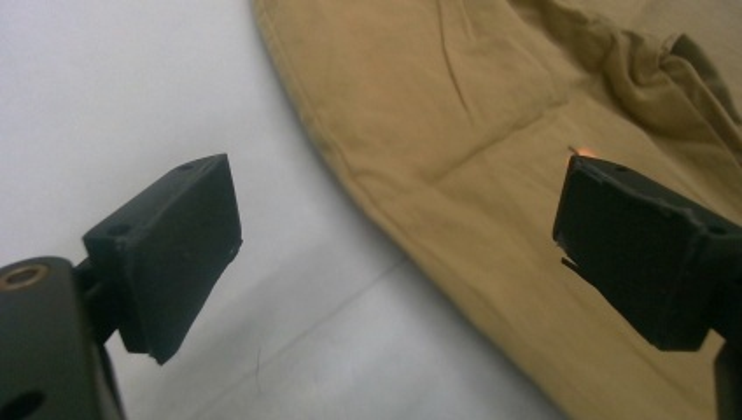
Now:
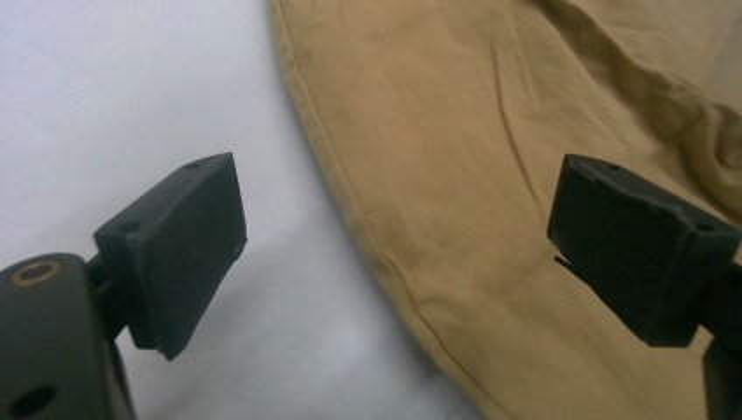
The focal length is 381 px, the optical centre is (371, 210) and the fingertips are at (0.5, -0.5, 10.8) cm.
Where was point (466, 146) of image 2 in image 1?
[411, 74]
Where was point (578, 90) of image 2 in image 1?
[507, 27]
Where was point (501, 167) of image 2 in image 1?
[440, 88]
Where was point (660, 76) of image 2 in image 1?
[579, 13]
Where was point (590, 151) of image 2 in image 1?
[515, 73]
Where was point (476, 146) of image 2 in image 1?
[420, 74]
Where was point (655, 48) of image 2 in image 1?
out of view
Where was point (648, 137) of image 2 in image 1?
[576, 68]
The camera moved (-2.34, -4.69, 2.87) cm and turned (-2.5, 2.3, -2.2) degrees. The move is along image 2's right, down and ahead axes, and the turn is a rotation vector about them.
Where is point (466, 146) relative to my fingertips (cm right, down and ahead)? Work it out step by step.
Same point in image 1: (411, 74)
Lens distortion: small
With the camera's turn undone = (411, 74) rotated by (2.5, -2.3, 2.2) degrees = (402, 57)
Shift in y = 57 − 146 = -89 px
Pixels from centre = 57 − 210 = -153 px
Depth = (focal length × move down − pixels from centre × move ahead) / shift = (381 × (-4.69) − (-153) × 2.87) / (-89) = (-1786.89 − (-439.11)) / (-89) = -1347.78 / (-89) = 15.1 cm
Right of the camera = (x − centre x) × depth / focal length = (466 − 371) × 15.1 / 381 = 3.8 cm
Down from the camera = (y − centre y) × depth / focal length = (146 − 210) × 15.1 / 381 = -2.5 cm
From the fingertips = (right, down, depth) − fingertips = (3.8, -2.5, 15.1) − (0.5, -0.5, 10.8) = (3.3, -2.0, 4.3) cm
If I closed now, would that point be between the fingertips? no
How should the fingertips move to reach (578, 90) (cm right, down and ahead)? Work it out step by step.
Same point in image 1: (507, 27)
Lens distortion: small
With the camera's turn undone = (507, 27) rotated by (2.5, -2.3, 2.2) degrees = (500, 14)
Shift in x = 500 − 578 = -78 px
Pixels from centre = 500 − 371 = 129 px
Depth = (focal length × move right − pixels from centre × move ahead) / shift = (381 × (-2.34) − 129 × 2.87) / (-78) = (-891.54 − 370.23) / (-78) = -1261.77 / (-78) = 16.2 cm
Right of the camera = (x − centre x) × depth / focal length = (578 − 371) × 16.2 / 381 = 8.8 cm
Down from the camera = (y − centre y) × depth / focal length = (90 − 210) × 16.2 / 381 = -5.1 cm
From the fingertips = (right, down, depth) − fingertips = (8.8, -5.1, 16.2) − (0.5, -0.5, 10.8) = (8.3, -4.6, 5.4) cm
If I closed now, would that point be between the fingertips? no
